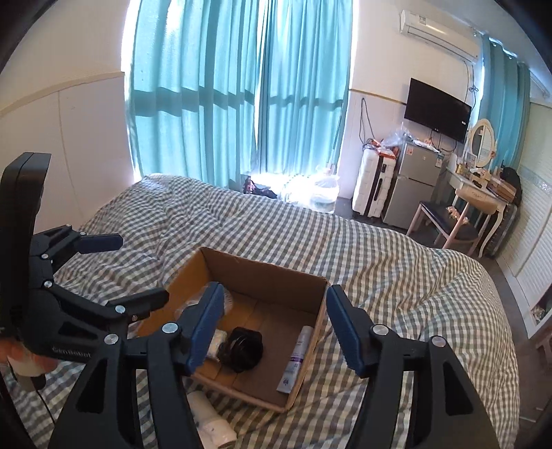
nearer the camera, the tube at pixel (x=297, y=359) or the surface at (x=153, y=235)	the tube at pixel (x=297, y=359)
the surface at (x=433, y=339) depth value	2 inches
which nearer the surface at (x=119, y=322) or the surface at (x=263, y=308)	the surface at (x=119, y=322)
farther object (the surface at (x=118, y=259) | the surface at (x=443, y=131))	the surface at (x=443, y=131)
camera-to-surface at (x=163, y=255) distance	18 inches
the surface at (x=153, y=235) / the surface at (x=263, y=308) distance	13 inches
straight-line distance the tube at pixel (x=297, y=359) to the surface at (x=433, y=339)	11 inches
